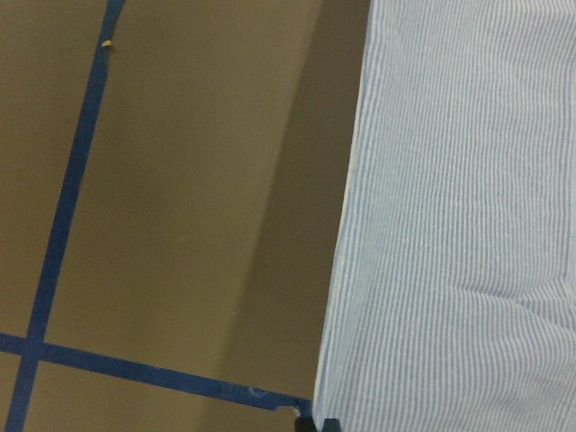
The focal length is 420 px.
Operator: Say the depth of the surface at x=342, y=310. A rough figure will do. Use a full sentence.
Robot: The estimated depth of the surface at x=342, y=310 from the camera is 199 mm.
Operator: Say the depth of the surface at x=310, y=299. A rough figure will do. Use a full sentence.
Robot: The estimated depth of the surface at x=310, y=299 from the camera is 227 mm.
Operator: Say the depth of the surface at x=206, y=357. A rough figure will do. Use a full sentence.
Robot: The estimated depth of the surface at x=206, y=357 from the camera is 225 mm.
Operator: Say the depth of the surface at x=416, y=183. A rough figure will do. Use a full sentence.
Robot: The estimated depth of the surface at x=416, y=183 from the camera is 224 mm.
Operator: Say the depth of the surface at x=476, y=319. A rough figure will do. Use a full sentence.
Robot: The estimated depth of the surface at x=476, y=319 from the camera is 207 mm.
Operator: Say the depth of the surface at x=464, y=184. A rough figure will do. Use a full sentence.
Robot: The estimated depth of the surface at x=464, y=184 from the camera is 222 mm.
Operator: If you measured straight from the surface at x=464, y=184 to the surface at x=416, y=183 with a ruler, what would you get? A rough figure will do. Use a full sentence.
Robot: Measured in 3D, the distance from the surface at x=464, y=184 to the surface at x=416, y=183 is 25 mm.
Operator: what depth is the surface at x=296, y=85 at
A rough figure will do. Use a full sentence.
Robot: The distance from the camera to the surface at x=296, y=85 is 234 mm.
